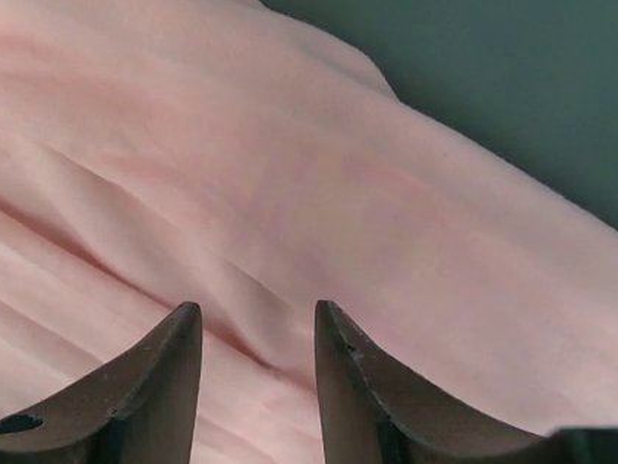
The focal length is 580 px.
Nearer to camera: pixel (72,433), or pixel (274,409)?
pixel (72,433)
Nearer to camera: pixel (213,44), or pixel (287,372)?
pixel (213,44)
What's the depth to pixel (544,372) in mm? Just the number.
195
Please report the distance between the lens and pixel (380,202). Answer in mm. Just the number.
176
